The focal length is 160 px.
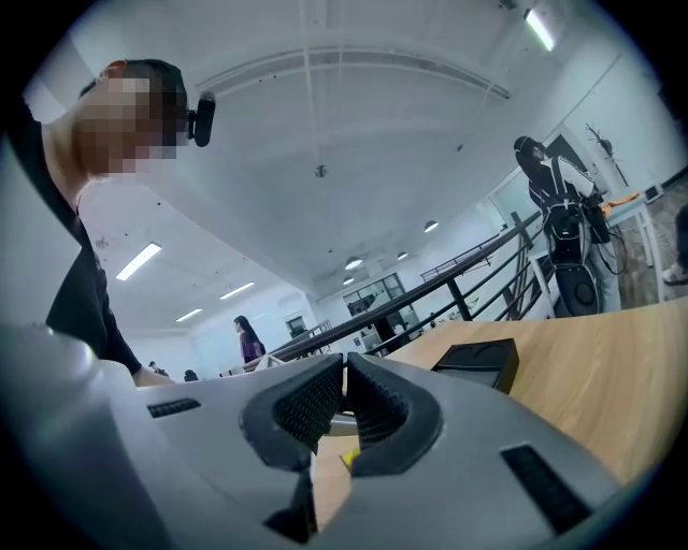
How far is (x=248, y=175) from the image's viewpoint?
7.069 ft

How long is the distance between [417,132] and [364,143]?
1.222 metres

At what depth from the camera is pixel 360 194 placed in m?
3.918

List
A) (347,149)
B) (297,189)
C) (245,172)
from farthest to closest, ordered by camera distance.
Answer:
(297,189) > (347,149) > (245,172)

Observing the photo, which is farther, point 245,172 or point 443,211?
point 443,211

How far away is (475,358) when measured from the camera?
12.73 inches

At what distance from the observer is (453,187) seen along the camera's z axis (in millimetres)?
4553

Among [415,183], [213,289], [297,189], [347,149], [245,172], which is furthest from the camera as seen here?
[213,289]

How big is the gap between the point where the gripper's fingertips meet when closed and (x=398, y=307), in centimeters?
99.3

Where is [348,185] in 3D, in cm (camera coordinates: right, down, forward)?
(8.3, -200.4, 342.8)

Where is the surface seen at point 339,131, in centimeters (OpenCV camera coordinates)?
(-9.6, -228.3, 212.4)

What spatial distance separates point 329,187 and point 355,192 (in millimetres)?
775

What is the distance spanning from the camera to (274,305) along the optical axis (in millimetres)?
5438

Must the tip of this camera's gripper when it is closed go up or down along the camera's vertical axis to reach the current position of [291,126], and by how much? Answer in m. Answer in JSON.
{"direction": "up", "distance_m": 2.126}

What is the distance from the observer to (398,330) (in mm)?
8335

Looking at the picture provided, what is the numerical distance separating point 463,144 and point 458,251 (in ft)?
12.992

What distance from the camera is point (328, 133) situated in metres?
2.099

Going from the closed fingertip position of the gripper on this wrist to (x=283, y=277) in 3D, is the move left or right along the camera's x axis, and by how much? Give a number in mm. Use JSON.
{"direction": "left", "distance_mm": 1237}

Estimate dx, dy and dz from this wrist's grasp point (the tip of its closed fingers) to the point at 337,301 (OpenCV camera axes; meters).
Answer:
(-0.362, 1.215, 7.171)

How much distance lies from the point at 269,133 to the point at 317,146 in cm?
81.5

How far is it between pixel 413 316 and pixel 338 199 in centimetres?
733.0

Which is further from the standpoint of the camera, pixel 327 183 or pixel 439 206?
pixel 439 206

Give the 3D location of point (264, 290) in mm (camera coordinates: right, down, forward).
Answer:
(-2935, 631, 5586)

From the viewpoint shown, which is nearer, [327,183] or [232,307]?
[327,183]

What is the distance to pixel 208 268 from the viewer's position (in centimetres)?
377.5

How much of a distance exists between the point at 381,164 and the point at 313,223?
223.6 cm

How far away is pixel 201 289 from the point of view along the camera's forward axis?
451.1 centimetres
